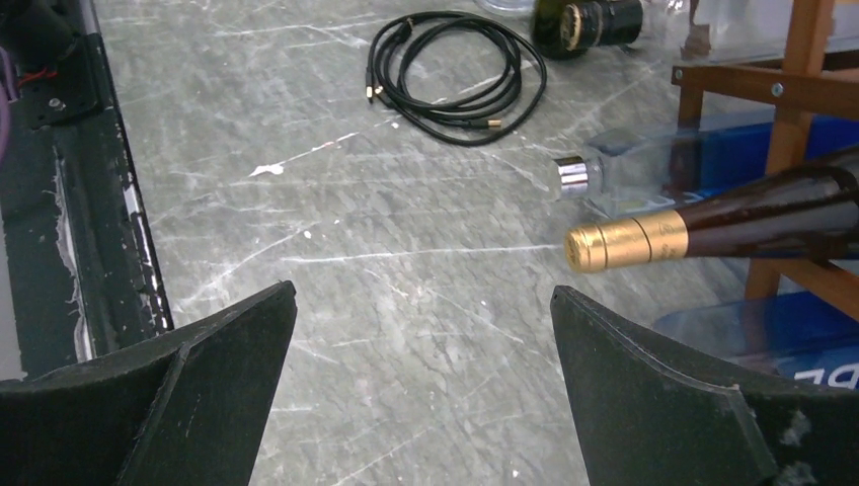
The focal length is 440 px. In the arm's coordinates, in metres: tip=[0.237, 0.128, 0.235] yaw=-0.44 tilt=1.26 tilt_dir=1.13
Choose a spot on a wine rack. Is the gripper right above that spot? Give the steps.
Wine rack: pixel (806, 83)
Where the gripper would land: (433, 369)
Offset right in the picture ≈ 0.221 m
Offset up in the picture ≈ 0.142 m
Picture right, in the arm's axes = (cos(yaw), sin(yaw)) = (cos(-0.44), sin(-0.44)) = (0.905, -0.426)
Picture up, in the arm's axes = (-sin(yaw), cos(yaw)) = (0.426, 0.905)
Move = offset right * picture right + offset up * picture up = 0.221 * (0.905, -0.426) + 0.142 * (0.426, 0.905) = (0.260, 0.034) m
New position = tip + move = (0.237, 0.128) + (0.260, 0.034) = (0.497, 0.162) m
Distance to move = sqrt(0.260^2 + 0.034^2) = 0.262 m
Lined up (within 0.02 m)? 0.262 >= 0.02, so no
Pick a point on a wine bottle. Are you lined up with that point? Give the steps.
Wine bottle: pixel (785, 217)
Where the gripper would land: (433, 369)
Offset right in the picture ≈ 0.198 m
Offset up in the picture ≈ 0.065 m
Picture right, in the arm's axes = (cos(yaw), sin(yaw)) = (cos(-0.44), sin(-0.44)) = (0.905, -0.426)
Picture up, in the arm's axes = (-sin(yaw), cos(yaw)) = (0.426, 0.905)
Move = offset right * picture right + offset up * picture up = 0.198 * (0.905, -0.426) + 0.065 * (0.426, 0.905) = (0.207, -0.026) m
New position = tip + move = (0.237, 0.128) + (0.207, -0.026) = (0.444, 0.102) m
Distance to move = sqrt(0.207^2 + (-0.026)^2) = 0.209 m
Lined up (within 0.02 m)? 0.209 >= 0.02, so no
